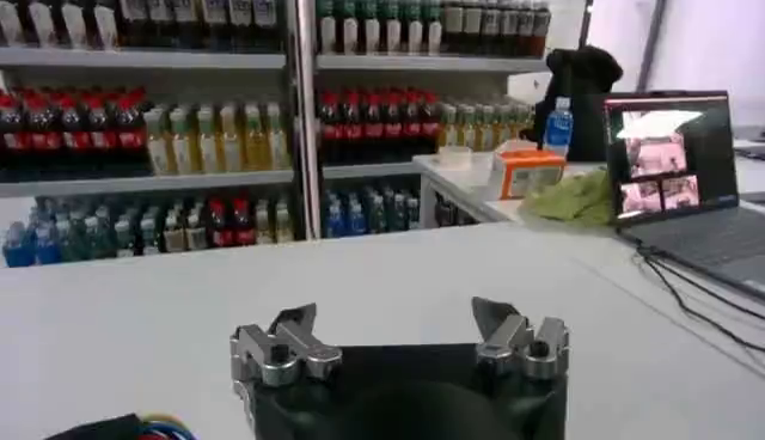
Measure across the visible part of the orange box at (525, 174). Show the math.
Physical size ≈ 15.8 cm
Opposite edges: (490, 174), (562, 174)
Apparent size = 562 − 490 = 72 px
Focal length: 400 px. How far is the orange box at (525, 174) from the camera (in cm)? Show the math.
Depth = focal length × physical size ÷ apparent size = 400 × 15.8 ÷ 72 = 87.8 cm
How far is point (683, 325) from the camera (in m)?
0.451
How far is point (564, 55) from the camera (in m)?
1.257
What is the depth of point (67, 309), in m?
0.459
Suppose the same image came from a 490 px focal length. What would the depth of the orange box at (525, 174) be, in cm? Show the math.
Depth = focal length × physical size ÷ apparent size = 490 × 15.8 ÷ 72 = 107.5 cm
